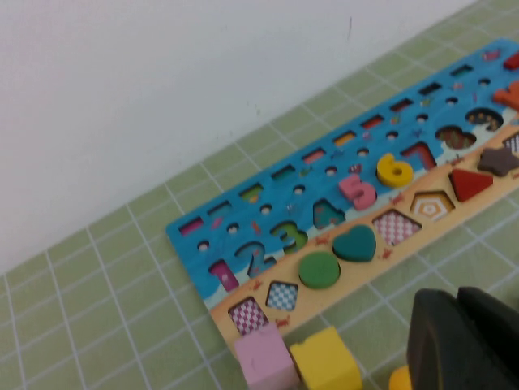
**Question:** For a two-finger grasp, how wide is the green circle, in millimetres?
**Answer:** Approximately 35 mm.

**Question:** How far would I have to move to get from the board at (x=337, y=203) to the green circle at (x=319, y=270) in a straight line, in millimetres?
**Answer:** Approximately 92 mm.

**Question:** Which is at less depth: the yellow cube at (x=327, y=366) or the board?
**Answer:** The yellow cube.

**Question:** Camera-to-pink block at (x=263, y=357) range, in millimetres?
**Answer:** Approximately 357 mm.

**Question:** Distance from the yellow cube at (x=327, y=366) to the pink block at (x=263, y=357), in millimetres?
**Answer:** Approximately 46 mm.

